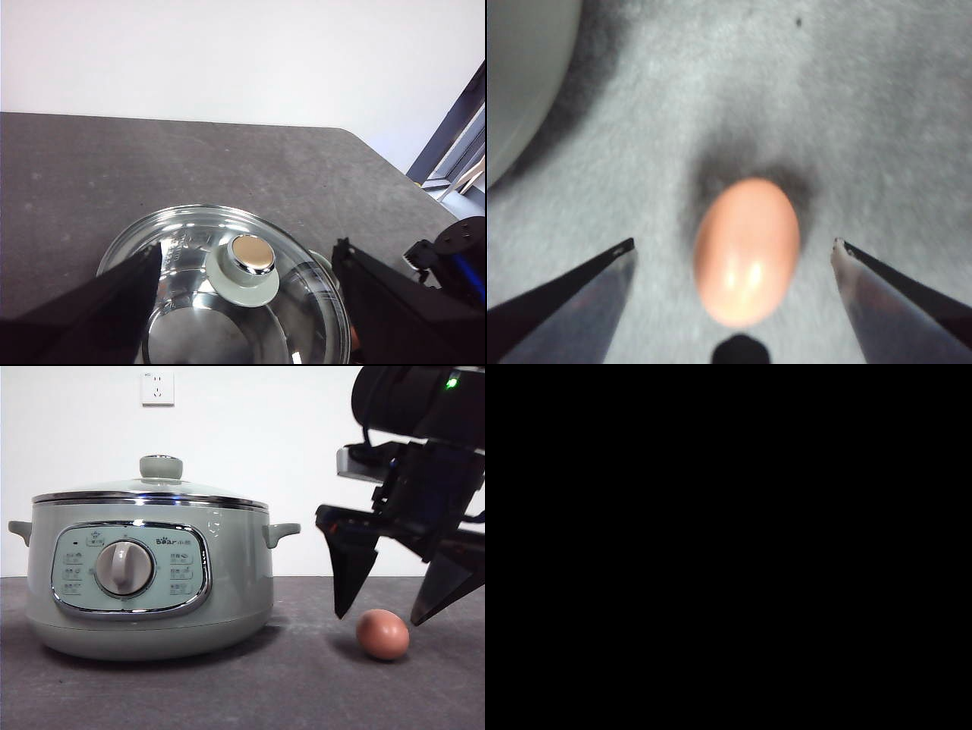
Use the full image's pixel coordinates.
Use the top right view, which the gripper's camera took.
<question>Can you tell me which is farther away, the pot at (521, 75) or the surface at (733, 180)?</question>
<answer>surface at (733, 180)</answer>
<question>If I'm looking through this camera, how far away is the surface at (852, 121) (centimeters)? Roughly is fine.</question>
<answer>16</answer>
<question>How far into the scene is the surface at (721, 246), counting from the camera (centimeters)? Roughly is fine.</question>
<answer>13</answer>
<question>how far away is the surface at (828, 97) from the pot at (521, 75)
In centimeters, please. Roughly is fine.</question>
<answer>13</answer>
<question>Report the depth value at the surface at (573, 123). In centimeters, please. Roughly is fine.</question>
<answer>18</answer>
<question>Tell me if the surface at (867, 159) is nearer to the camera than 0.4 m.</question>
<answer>Yes.</answer>
